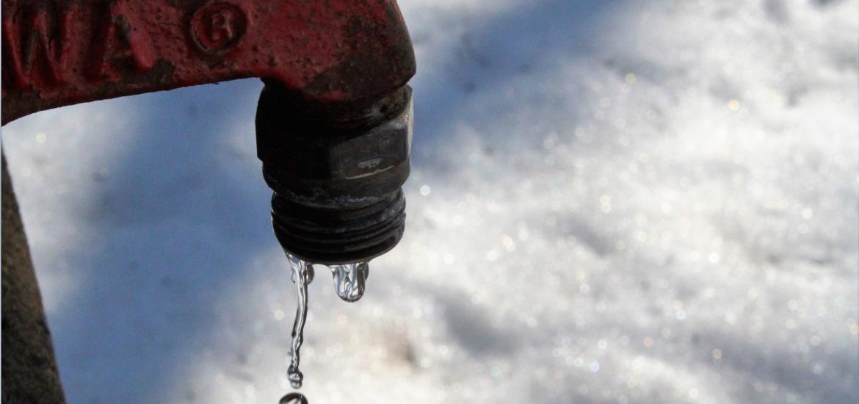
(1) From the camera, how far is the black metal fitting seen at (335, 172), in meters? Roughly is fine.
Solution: 0.32
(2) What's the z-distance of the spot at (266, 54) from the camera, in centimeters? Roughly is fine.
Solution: 30
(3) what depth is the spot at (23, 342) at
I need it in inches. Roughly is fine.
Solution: 17
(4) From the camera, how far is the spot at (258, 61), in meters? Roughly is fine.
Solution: 0.30
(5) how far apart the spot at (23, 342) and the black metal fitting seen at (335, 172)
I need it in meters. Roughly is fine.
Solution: 0.15
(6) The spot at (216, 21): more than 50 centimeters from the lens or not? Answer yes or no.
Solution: no
